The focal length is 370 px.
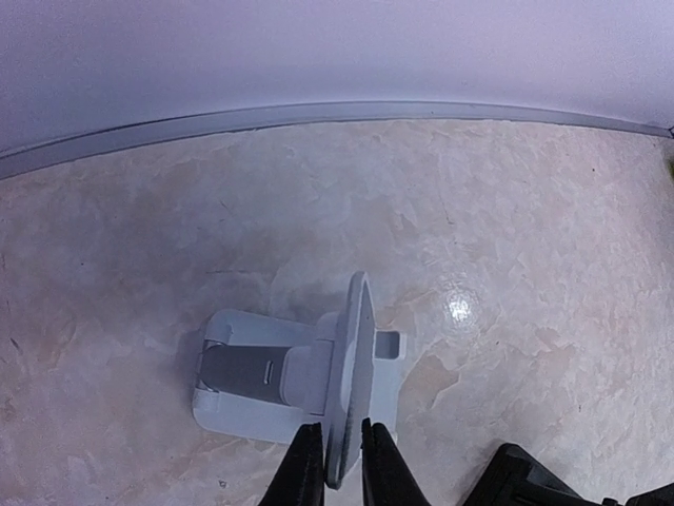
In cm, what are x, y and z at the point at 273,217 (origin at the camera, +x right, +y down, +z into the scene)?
(-4.0, -2.2, 22.7)

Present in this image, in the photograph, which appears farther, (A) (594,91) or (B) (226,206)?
(A) (594,91)

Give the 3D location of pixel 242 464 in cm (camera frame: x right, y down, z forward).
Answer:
(-5.1, 11.2, 17.3)

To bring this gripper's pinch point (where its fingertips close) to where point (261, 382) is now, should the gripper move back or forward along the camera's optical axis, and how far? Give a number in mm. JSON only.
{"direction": "forward", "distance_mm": 29}

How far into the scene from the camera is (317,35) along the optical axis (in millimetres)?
225

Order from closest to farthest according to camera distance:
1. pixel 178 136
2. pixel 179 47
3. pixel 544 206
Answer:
pixel 179 47
pixel 178 136
pixel 544 206

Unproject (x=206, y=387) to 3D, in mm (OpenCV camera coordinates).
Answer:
(-67, 69, 175)

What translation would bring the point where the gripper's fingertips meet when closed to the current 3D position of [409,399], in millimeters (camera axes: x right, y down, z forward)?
(41, 36, 115)

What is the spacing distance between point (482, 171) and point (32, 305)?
34.2 cm

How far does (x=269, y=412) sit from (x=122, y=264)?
0.389 feet

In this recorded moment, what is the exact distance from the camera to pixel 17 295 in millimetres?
165

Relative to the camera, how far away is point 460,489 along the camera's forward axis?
0.195m

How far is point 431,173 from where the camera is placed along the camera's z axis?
274mm

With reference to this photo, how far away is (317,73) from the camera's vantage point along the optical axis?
0.854 ft

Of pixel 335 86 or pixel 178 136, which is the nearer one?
pixel 178 136

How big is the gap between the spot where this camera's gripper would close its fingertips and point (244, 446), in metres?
0.110

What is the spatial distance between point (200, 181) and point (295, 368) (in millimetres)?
153

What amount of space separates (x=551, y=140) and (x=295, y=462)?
0.395 meters

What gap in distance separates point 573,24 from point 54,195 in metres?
0.443

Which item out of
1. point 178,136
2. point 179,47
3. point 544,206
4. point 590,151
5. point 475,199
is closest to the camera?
point 179,47

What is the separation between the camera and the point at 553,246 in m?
0.286

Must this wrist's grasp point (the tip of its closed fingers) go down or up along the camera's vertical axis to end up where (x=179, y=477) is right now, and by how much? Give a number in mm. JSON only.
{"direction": "down", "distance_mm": 68}

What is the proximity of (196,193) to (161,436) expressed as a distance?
14.5cm

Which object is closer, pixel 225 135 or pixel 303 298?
pixel 303 298

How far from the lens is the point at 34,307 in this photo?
0.167 m

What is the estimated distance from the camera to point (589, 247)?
0.986 feet

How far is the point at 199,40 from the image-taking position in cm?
19.8
